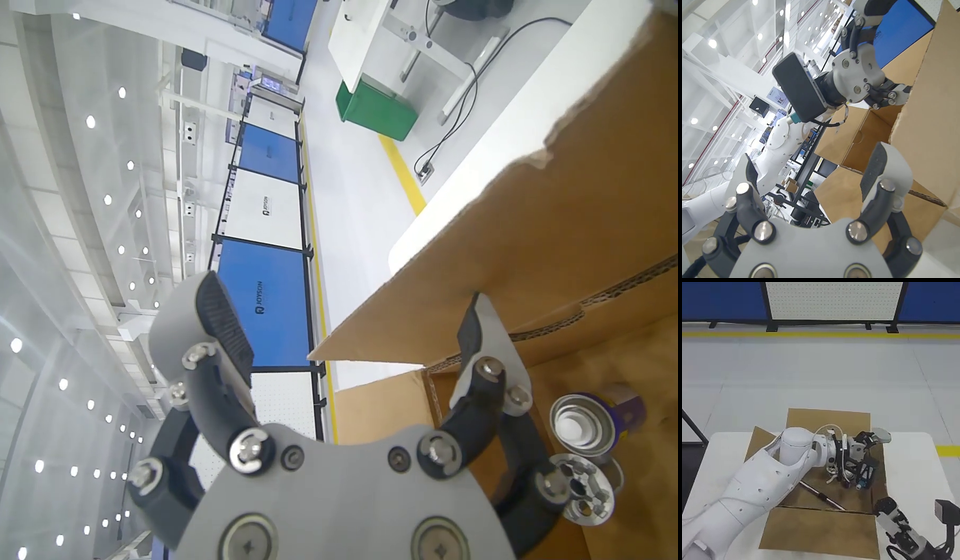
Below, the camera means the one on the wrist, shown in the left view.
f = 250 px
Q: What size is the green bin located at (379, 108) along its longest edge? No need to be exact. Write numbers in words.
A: Fifty-five centimetres
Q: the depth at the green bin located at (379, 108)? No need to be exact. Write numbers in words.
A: One hundred fifty-one centimetres
